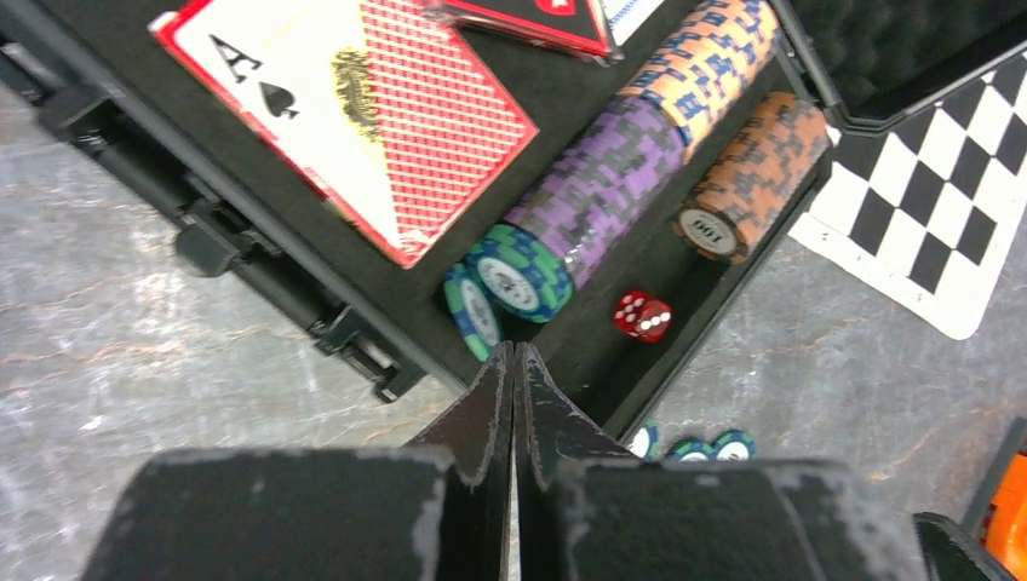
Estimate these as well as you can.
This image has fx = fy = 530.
1. is the red die thinner than 10 mm across
Nope.
2. So which is further, the red card deck at (351, 79) or the red die?
The red die.
3. i need the depth for the case at (126, 105)
[millimeters]
139 mm.
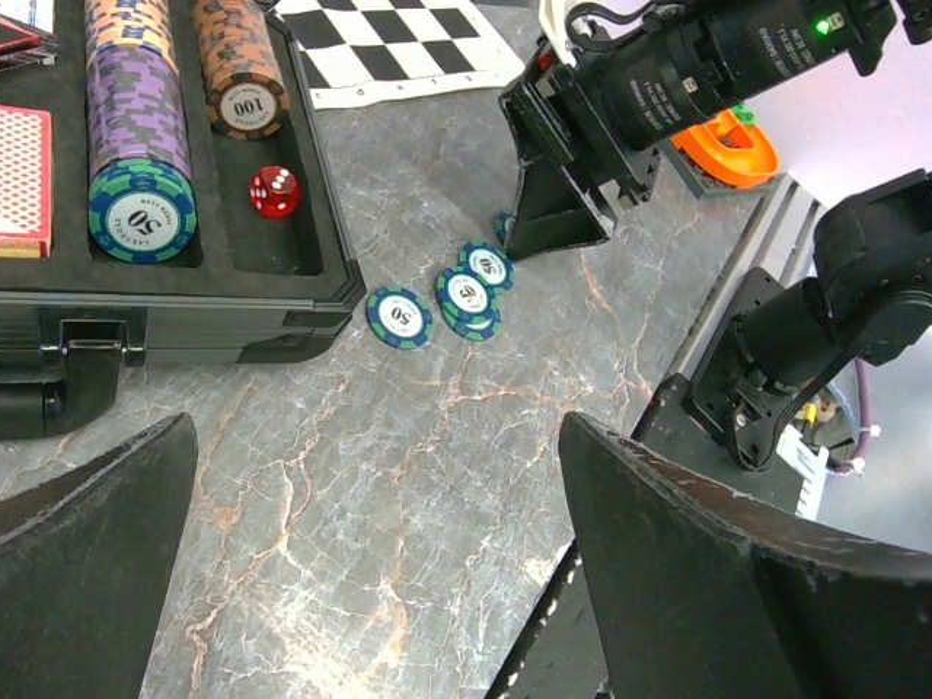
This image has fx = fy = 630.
4. i need the depth for the red die
[millimeters]
290 mm.
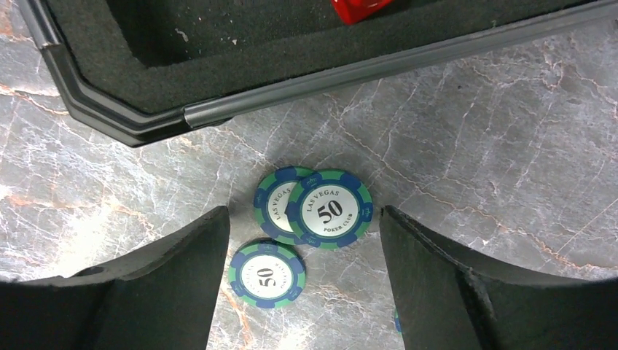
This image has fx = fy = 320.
5. i need the depth for the chip at (329, 211)
[millimeters]
147 mm.
